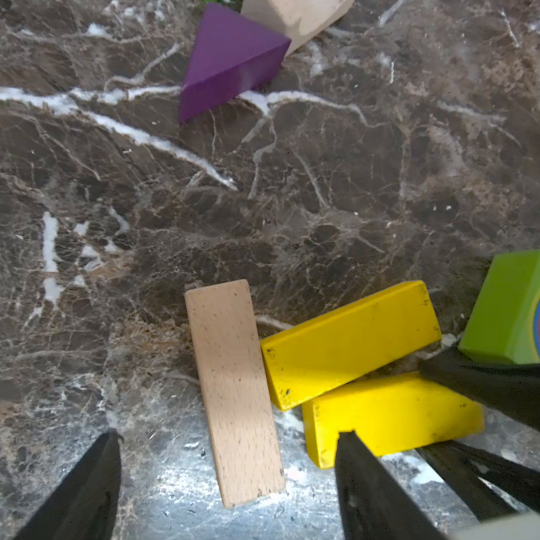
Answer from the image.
Determine whether the scuffed yellow building block seen at (325, 352) is positioned to the right of the gripper in the frame.
Answer:
yes
how far ahead of the gripper tips is the beige plank seen at (245, 442) along its axis
Answer:
3.6 centimetres
How far must I push the gripper forward so the fingertips line up with the scuffed yellow building block seen at (325, 352)?
Answer:
6.0 centimetres
